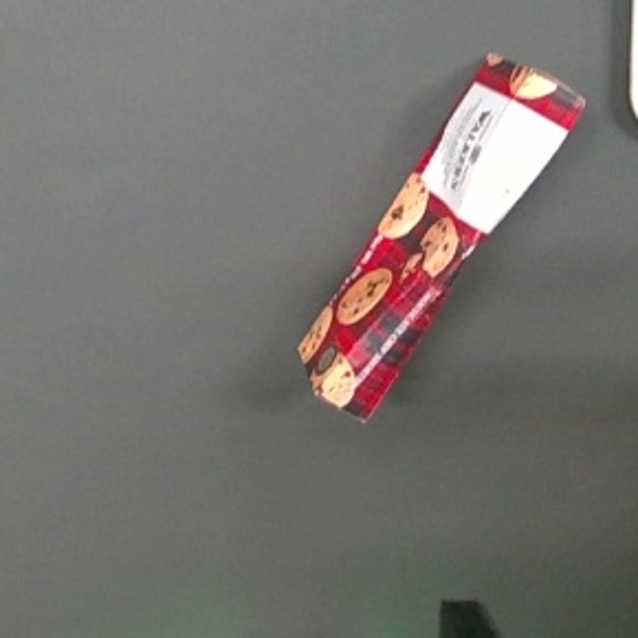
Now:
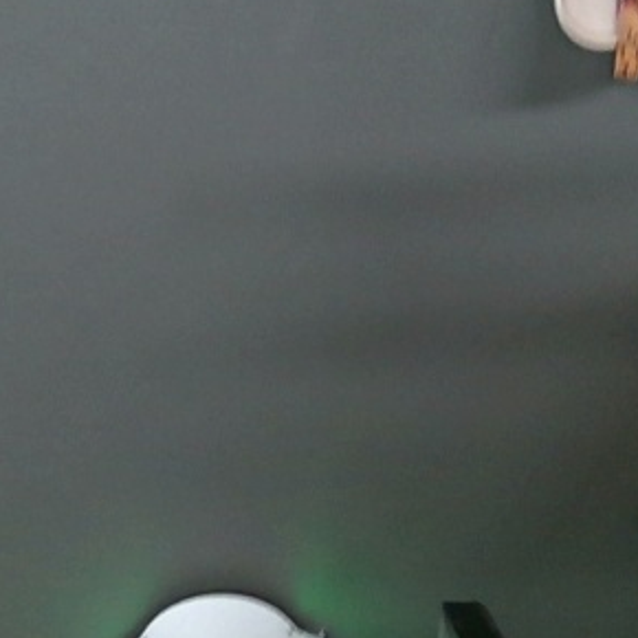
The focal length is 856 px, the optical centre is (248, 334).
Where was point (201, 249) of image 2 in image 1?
[291, 329]
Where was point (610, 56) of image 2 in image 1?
out of view
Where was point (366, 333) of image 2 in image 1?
[449, 410]
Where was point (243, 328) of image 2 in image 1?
[330, 405]
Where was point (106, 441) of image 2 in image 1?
[194, 515]
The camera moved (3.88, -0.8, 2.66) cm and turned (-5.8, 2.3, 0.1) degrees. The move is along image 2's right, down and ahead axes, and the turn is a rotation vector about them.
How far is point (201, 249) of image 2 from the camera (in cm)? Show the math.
Match in image 1: (291, 329)
Lens distortion: small
Corrected for the turn = (291, 329) rotated by (5.8, -2.3, -0.1) degrees = (257, 242)
Shift in x = 257 − 201 = 56 px
Pixels from centre = 257 − 248 = 9 px
Depth = (focal length × move right − pixels from centre × move ahead) / shift = (856 × 3.88 − 9 × 2.66) / 56 = (3321.28 − 23.94) / 56 = 3297.34 / 56 = 58.9 cm
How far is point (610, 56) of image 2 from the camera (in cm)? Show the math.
Match in image 1: out of view, so can't triangulate
Depth ≈ 53.8 cm
